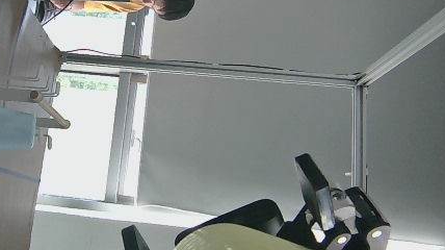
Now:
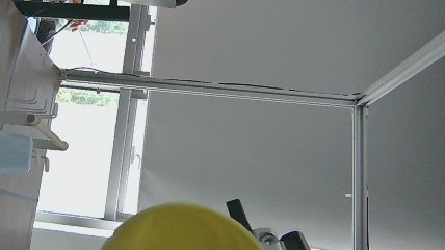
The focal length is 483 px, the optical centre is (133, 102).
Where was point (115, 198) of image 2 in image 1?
[116, 181]
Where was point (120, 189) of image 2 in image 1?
[120, 172]
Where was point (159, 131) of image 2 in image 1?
[159, 115]
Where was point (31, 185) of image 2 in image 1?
[33, 166]
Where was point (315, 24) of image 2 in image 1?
[315, 6]
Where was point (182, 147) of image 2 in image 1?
[182, 130]
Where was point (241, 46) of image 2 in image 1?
[241, 29]
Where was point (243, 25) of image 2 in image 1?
[243, 8]
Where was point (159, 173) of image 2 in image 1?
[159, 156]
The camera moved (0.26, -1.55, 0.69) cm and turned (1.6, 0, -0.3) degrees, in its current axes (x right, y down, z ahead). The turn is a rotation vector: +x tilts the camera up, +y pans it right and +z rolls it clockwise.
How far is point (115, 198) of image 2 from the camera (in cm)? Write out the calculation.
In image 1: (116, 181)
Lens distortion: small
With the camera's turn undone = (116, 181) rotated by (-1.6, 0, 0.3) degrees = (115, 195)
Parallax in y = 195 − 198 = -3 px, too small to triangulate
Depth ≈ 279.3 cm
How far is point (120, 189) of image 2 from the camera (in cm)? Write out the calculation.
In image 1: (120, 172)
Lens distortion: small
With the camera's turn undone = (120, 172) rotated by (-1.6, 0, 0.3) degrees = (120, 186)
Parallax in y = 186 − 189 = -3 px, too small to triangulate
Depth ≈ 281.4 cm
